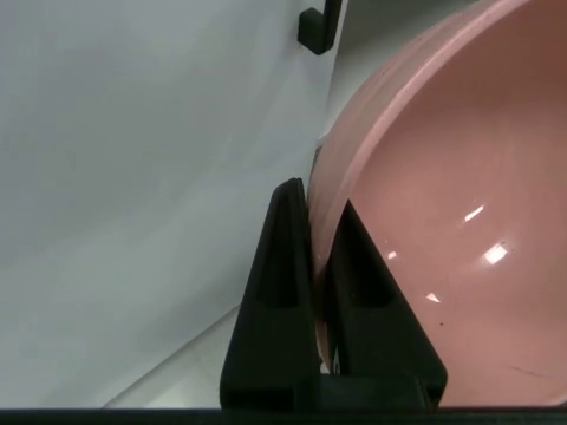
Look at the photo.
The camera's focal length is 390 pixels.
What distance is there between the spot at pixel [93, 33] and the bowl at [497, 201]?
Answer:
Straight line: 18.1 cm.
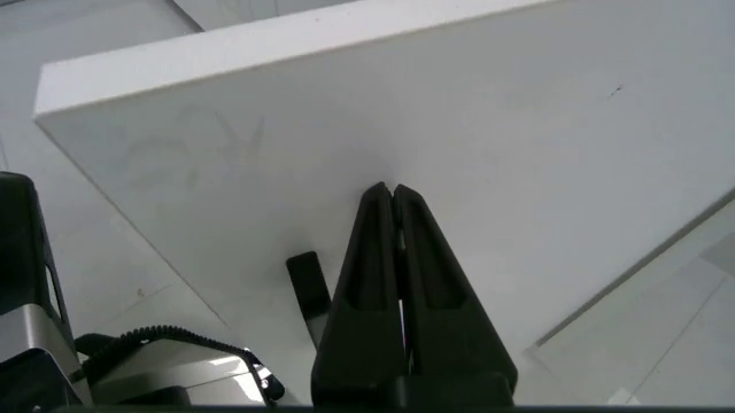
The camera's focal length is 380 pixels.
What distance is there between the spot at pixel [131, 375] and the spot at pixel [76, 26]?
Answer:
Straight line: 141.5 cm.
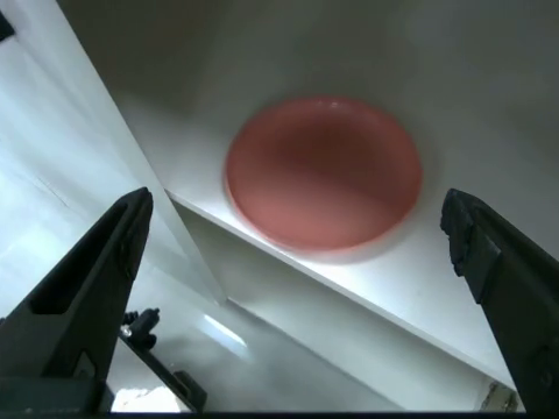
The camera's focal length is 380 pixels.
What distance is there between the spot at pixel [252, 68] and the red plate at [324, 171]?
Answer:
Straight line: 16.8 cm.
